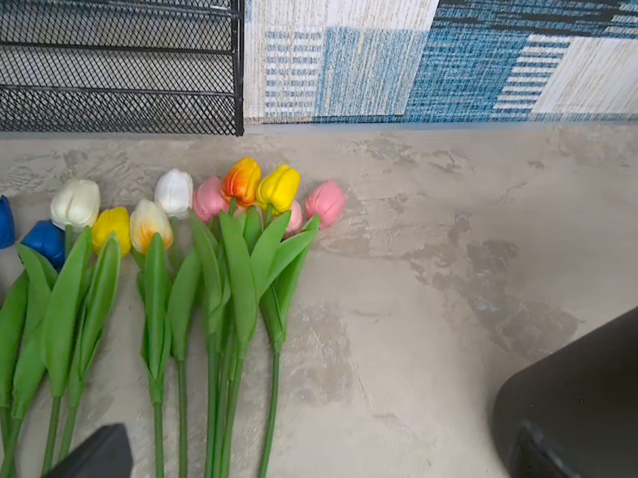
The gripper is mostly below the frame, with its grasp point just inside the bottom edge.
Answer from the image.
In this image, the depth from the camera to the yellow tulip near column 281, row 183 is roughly 345 mm.
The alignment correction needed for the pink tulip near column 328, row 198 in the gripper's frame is 16 mm right and 65 mm down.
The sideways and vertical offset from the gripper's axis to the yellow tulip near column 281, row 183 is 26 mm left and 39 mm down.
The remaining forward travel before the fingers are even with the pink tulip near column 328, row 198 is 292 mm.
